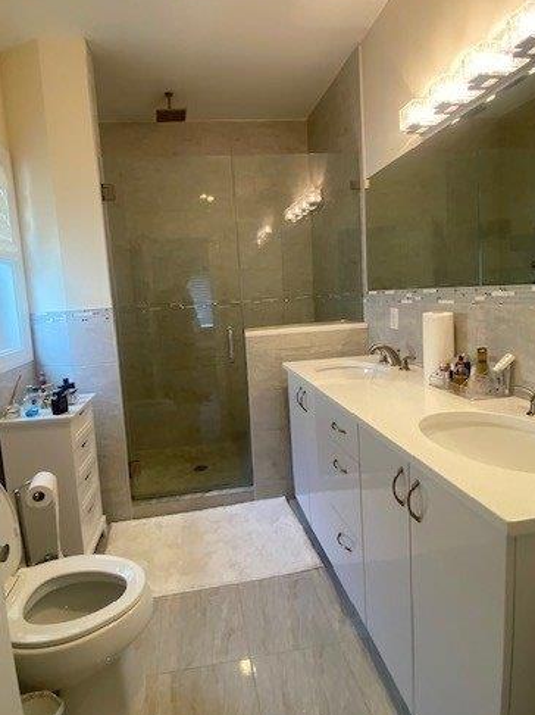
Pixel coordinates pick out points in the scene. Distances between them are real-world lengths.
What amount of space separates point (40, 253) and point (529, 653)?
239 cm

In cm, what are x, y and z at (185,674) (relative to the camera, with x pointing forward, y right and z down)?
(146, -29, 109)

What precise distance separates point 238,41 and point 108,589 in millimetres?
2584

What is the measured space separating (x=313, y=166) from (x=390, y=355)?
148 cm

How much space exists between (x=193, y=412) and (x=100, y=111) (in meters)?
2.18

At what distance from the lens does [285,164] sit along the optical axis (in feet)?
9.10

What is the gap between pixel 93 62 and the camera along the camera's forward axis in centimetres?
208

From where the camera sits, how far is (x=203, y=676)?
145cm

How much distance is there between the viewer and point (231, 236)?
276cm

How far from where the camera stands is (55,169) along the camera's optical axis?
201 cm

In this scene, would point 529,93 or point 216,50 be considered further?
point 216,50

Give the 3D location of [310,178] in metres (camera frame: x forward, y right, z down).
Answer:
(2.79, 0.29, -1.24)

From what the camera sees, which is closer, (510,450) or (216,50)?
(510,450)

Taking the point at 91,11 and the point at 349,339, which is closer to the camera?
the point at 91,11

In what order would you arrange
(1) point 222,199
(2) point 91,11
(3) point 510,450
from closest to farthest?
(3) point 510,450, (2) point 91,11, (1) point 222,199

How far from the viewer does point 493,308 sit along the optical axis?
1.51 meters

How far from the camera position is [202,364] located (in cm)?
289

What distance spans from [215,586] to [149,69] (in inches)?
107

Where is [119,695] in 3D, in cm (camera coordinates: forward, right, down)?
(129, -46, 104)

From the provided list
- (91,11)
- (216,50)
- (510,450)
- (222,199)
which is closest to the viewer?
(510,450)

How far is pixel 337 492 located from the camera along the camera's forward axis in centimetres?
166

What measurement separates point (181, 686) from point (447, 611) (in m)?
0.97

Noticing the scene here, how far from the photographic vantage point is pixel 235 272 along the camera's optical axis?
2.77 meters
